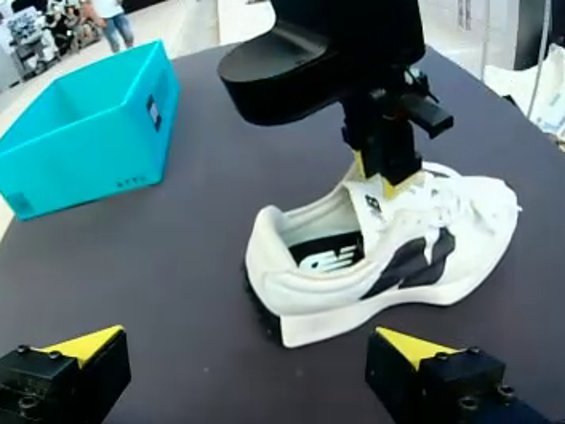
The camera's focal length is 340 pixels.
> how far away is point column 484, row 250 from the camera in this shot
26.8 cm
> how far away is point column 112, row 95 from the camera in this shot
70.9 cm
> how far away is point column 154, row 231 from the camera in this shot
41.7 cm
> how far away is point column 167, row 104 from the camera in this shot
60.0 cm
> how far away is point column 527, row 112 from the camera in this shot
117.4 cm
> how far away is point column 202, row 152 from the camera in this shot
52.9 cm
